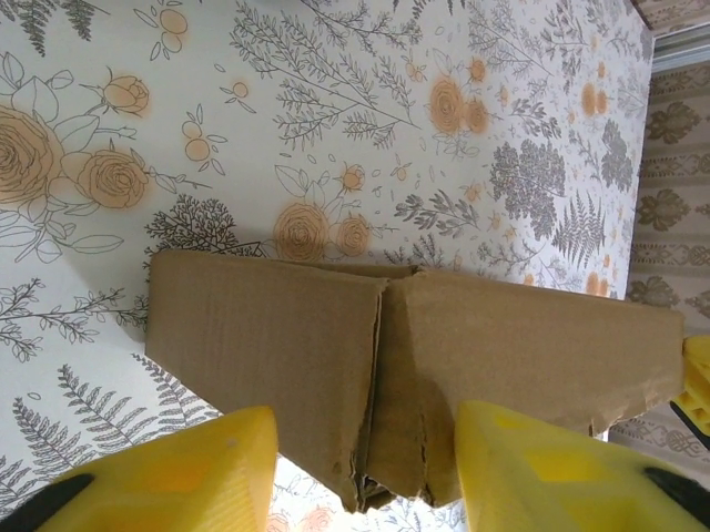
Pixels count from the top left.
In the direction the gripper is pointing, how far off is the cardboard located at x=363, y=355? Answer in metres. 0.01
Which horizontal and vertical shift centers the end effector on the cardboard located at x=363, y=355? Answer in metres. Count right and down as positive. 0.00, -0.01
